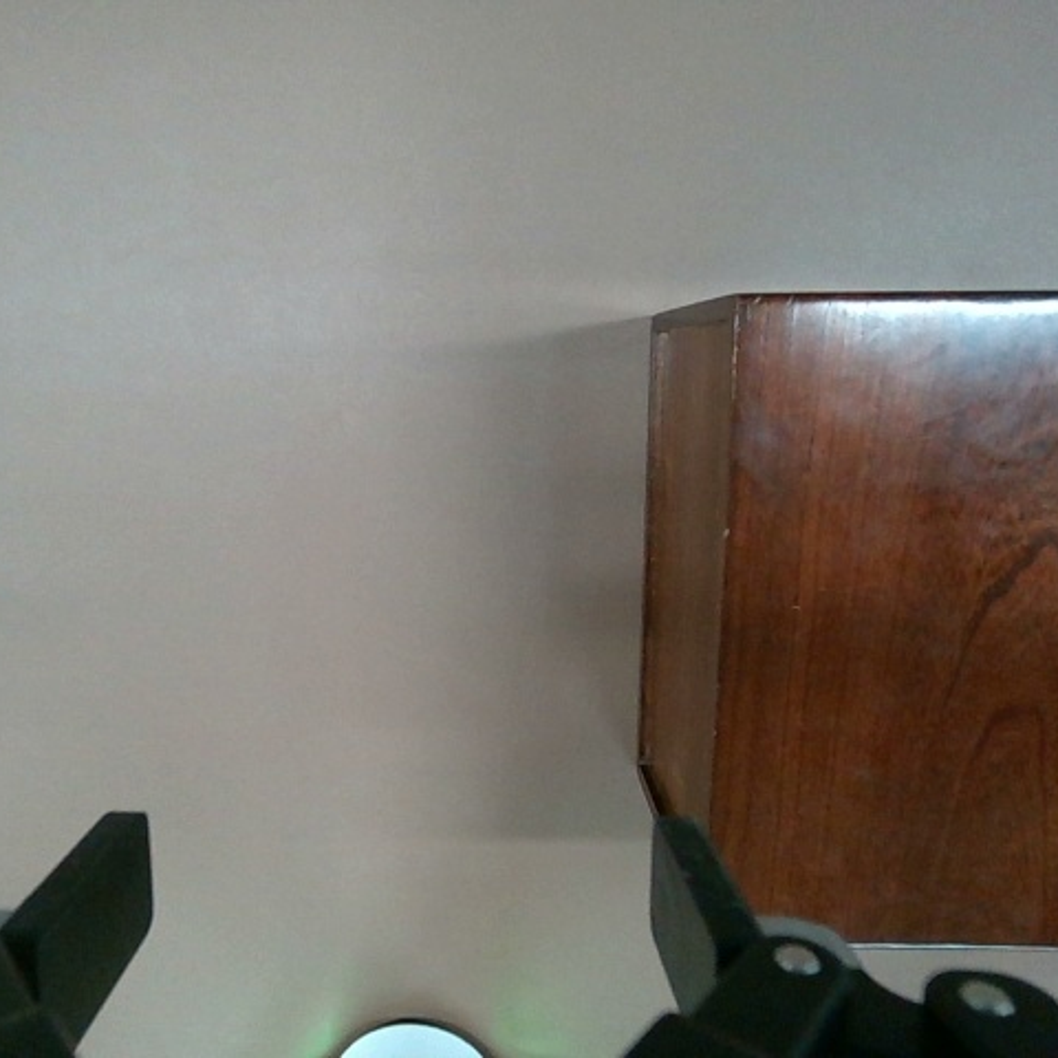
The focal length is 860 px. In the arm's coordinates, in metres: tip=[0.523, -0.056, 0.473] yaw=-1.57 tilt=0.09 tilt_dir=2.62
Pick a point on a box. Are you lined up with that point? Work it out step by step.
Box: pixel (933, 618)
Going straight down, the gripper lands at: (469, 516)
Error right in the image ≈ 0.236 m
Error up in the image ≈ -0.024 m
Image right, in the arm's axes = (cos(yaw), sin(yaw)) = (cos(-1.57), sin(-1.57)) = (0.001, -1.000)
Image up, in the arm's axes = (-sin(yaw), cos(yaw)) = (1.000, 0.001)
Move = error right × image right + error up × image up = 0.236 × (0.001, -1.000) + (-0.024) × (1.000, 0.001) = (-0.024, -0.236) m
Goal = tip + move = (0.523, -0.056) + (-0.024, -0.236) = (0.499, -0.292) m
Length of the move = √((-0.024)² + (-0.236)²) = 0.237 m
Lined up (within 0.02 m)? 0.237 ≥ 0.02, so no
